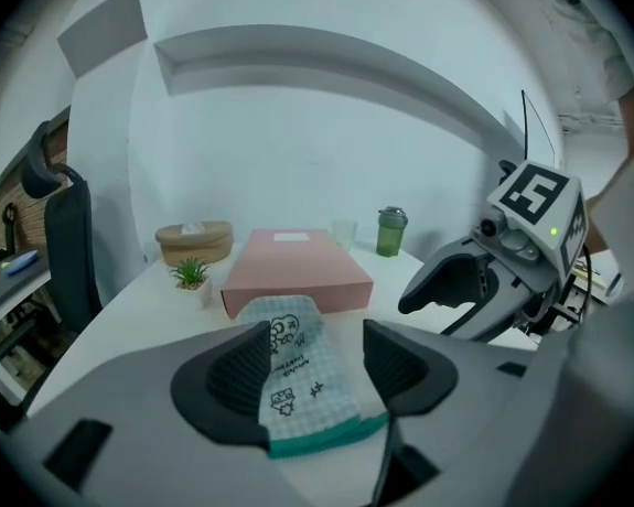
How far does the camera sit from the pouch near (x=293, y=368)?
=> Roughly 16.7 cm.
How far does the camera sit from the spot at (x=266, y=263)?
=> Roughly 30.3 cm.
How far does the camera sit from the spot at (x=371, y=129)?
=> Roughly 55.2 cm.
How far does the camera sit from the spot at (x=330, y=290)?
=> Roughly 25.5 cm.
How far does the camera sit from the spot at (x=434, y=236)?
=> Roughly 83.4 cm.
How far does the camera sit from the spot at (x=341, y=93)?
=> Roughly 47.3 cm.
